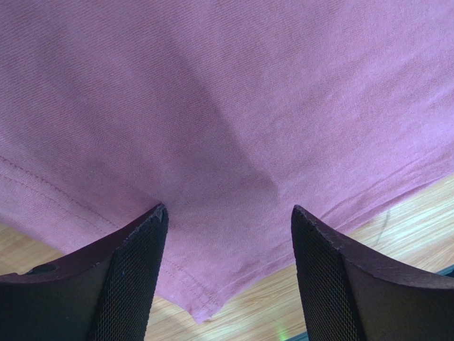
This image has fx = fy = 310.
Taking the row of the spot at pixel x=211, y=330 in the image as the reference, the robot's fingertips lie above it.
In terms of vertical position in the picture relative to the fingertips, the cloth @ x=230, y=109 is further up.
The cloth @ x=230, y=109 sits 13 centimeters from the camera.
